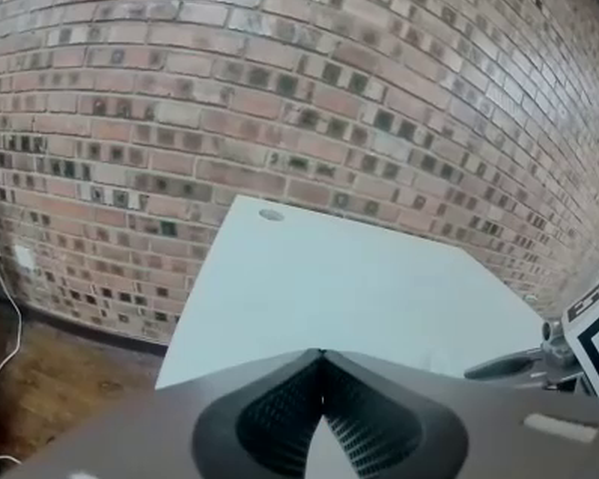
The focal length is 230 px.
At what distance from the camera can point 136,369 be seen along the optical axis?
0.743 m

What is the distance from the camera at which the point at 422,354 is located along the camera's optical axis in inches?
9.62

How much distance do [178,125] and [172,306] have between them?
0.579m

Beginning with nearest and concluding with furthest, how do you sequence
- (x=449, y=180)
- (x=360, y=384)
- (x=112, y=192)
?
1. (x=360, y=384)
2. (x=112, y=192)
3. (x=449, y=180)

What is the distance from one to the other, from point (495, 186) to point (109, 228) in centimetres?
128.5

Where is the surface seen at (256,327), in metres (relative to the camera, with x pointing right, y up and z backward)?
(-0.046, -0.093, -0.231)

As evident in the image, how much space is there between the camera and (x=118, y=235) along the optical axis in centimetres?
58.8

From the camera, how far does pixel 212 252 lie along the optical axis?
1.074ft

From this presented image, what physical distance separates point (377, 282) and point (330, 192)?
310mm

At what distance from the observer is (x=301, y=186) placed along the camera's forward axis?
587mm

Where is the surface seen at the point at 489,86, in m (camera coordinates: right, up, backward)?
(0.573, 0.473, -0.476)

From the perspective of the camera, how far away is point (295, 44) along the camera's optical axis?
42.3 centimetres

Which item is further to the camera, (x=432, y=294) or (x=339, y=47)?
(x=339, y=47)

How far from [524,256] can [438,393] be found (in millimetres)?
1336

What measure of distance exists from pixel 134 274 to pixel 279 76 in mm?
717

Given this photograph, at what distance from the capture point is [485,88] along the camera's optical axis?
1.571 feet

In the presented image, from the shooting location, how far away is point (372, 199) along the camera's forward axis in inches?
24.61

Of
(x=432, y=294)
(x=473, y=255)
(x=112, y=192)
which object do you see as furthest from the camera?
(x=473, y=255)

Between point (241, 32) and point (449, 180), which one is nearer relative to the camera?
point (241, 32)

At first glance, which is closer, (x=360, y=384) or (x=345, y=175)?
(x=360, y=384)

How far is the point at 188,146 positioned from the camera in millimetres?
509

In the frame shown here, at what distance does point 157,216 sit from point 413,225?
77.0cm

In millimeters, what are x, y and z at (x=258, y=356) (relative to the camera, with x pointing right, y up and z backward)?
(-40, -110, -201)
